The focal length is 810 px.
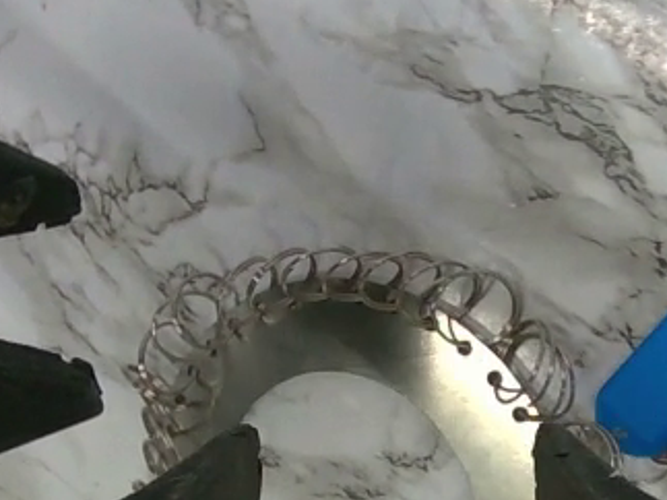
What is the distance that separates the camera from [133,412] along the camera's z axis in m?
0.277

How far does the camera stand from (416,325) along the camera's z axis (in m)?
0.224

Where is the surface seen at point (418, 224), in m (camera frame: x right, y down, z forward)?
(0.023, -0.007, 0.221)

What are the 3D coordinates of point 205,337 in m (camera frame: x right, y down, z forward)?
(-0.040, 0.028, 0.259)

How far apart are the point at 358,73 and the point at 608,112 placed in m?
0.069

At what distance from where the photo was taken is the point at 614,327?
0.197m

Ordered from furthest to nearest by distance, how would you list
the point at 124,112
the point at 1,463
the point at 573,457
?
the point at 1,463 → the point at 124,112 → the point at 573,457

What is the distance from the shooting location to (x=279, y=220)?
242 mm

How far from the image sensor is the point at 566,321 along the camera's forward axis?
0.203 m

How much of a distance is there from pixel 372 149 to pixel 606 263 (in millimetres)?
70

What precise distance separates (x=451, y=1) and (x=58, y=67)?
0.135m

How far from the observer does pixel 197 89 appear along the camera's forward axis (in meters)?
0.252

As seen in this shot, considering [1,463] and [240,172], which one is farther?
[1,463]

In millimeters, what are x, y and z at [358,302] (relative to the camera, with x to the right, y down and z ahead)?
(7, 15, 232)

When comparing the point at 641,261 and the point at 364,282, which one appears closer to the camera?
the point at 641,261

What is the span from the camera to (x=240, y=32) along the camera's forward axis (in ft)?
0.797

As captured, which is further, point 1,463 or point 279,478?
point 1,463

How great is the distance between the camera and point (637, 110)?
19.1 cm

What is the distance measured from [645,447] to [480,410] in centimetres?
4.5

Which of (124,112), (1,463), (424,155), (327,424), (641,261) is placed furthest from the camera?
(1,463)

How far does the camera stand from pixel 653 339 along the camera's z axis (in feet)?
0.624

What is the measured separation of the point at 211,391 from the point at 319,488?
0.047 m

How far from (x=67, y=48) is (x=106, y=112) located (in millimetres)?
25
